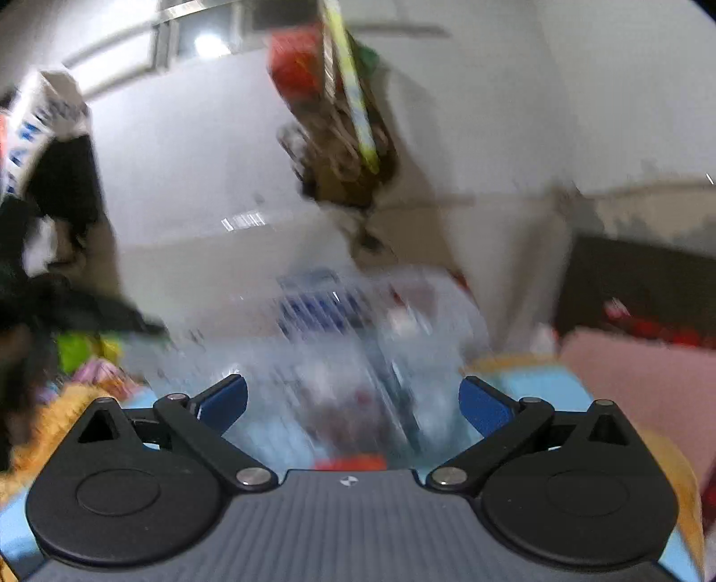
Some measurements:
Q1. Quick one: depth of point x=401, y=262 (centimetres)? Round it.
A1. 107 cm from the camera.

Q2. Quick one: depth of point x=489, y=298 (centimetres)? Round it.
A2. 112 cm from the camera.

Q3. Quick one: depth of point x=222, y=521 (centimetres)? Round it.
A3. 4 cm from the camera.

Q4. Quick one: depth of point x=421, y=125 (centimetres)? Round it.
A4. 97 cm from the camera.

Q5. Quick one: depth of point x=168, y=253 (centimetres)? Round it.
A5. 103 cm from the camera.

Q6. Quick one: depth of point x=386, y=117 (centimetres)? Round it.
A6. 97 cm from the camera.

